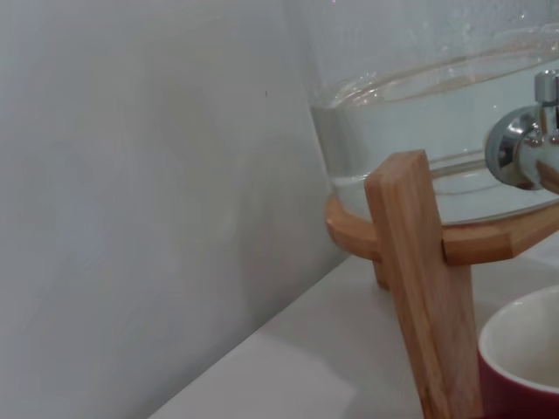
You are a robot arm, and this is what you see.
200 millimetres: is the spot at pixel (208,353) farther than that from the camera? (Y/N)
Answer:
Y
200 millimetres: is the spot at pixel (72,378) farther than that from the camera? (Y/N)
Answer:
Y
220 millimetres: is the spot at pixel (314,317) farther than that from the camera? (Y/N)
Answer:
Y
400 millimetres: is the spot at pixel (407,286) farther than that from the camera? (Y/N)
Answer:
N
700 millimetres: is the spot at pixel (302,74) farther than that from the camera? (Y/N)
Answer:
N
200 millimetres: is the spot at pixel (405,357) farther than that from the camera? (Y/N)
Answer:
Y
